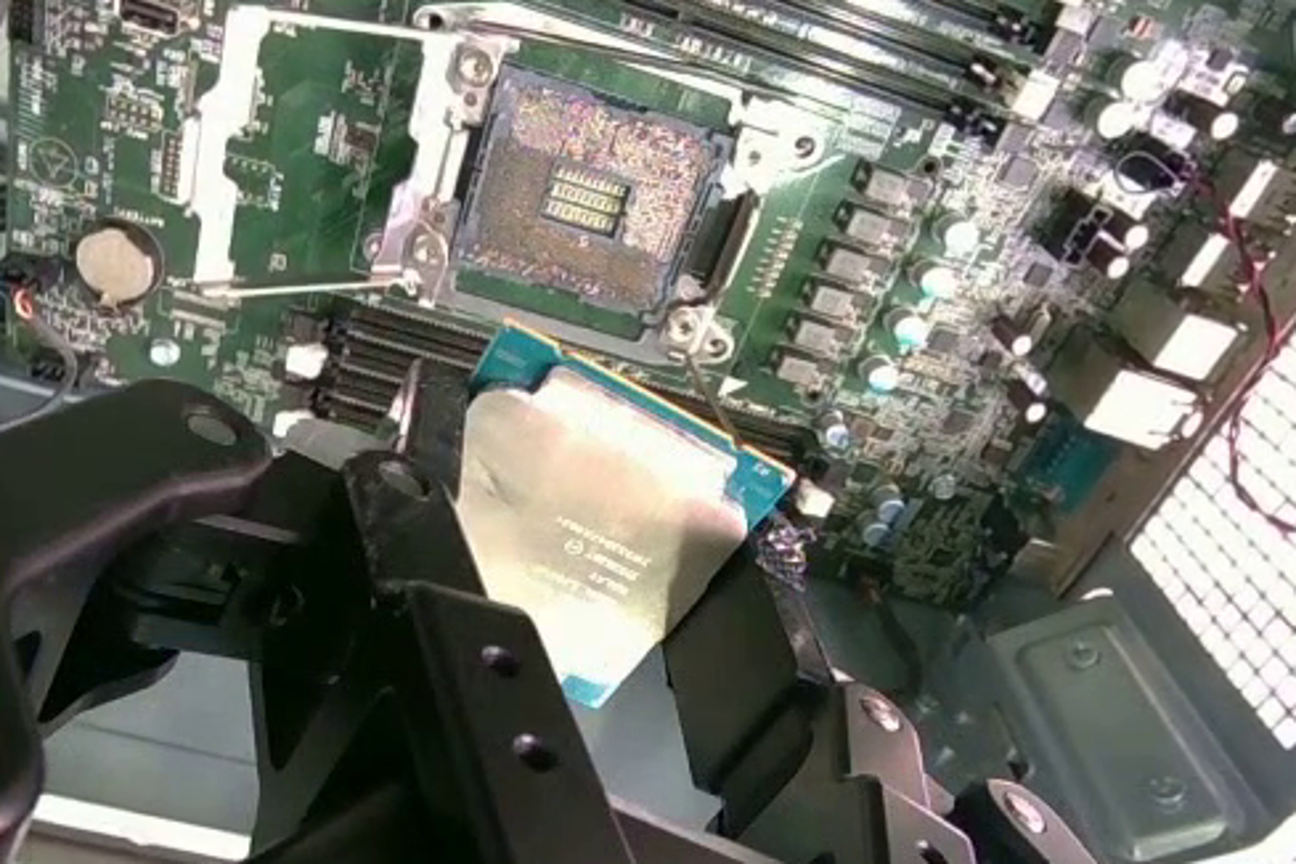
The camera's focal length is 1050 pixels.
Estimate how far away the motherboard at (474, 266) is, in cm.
26.4
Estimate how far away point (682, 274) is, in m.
0.275
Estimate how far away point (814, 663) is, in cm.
12.7
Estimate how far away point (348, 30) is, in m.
0.242
